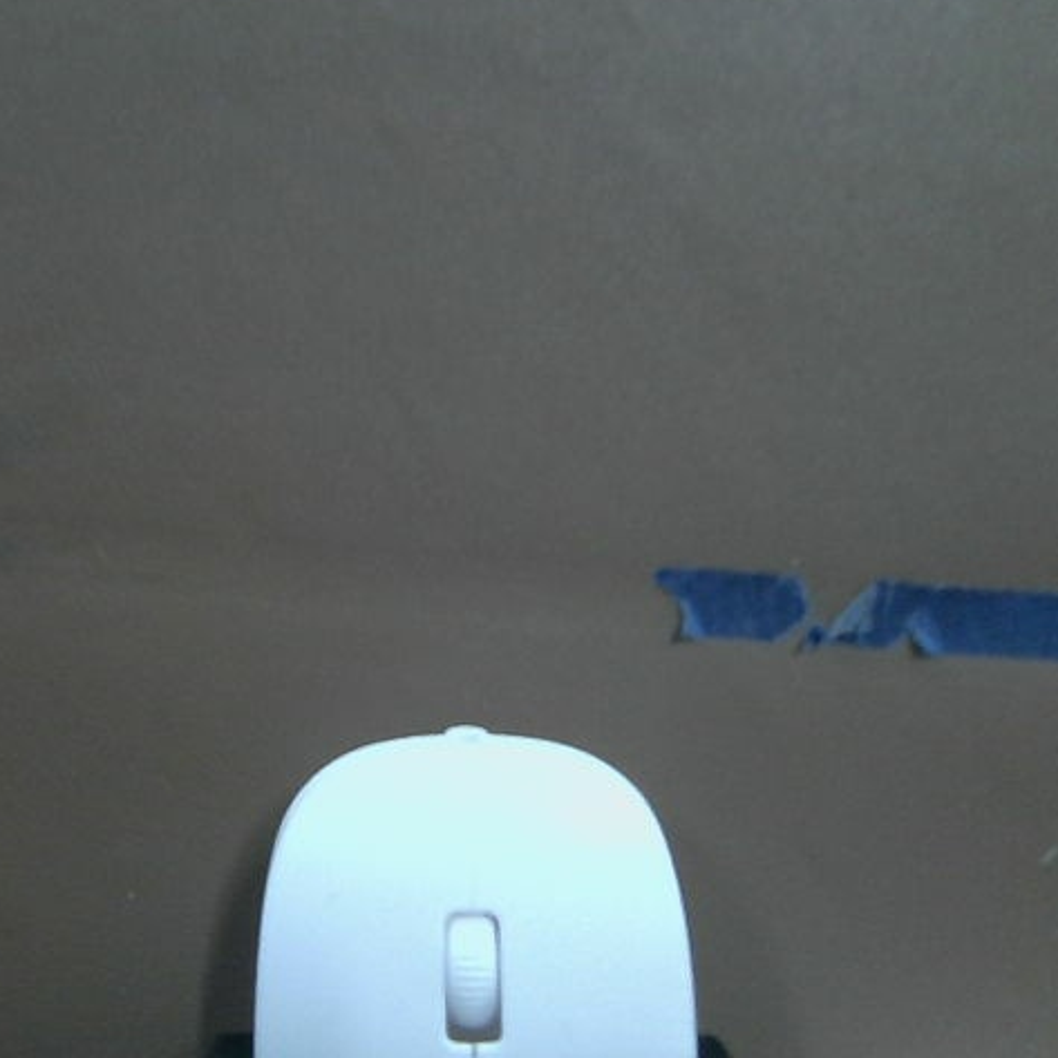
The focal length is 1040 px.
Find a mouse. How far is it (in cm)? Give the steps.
Pixel: (475, 895)
Opposite edges: (265, 891), (678, 891)
Span in pixels = 678 − 265 = 413 px
Real span ≈ 5.1 cm
Depth = focal length × real span ÷ span in pixels = 1040 × 5.1 ÷ 413 = 12.8 cm
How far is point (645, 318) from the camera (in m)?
0.15
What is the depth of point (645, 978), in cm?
12.5
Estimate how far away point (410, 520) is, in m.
0.15
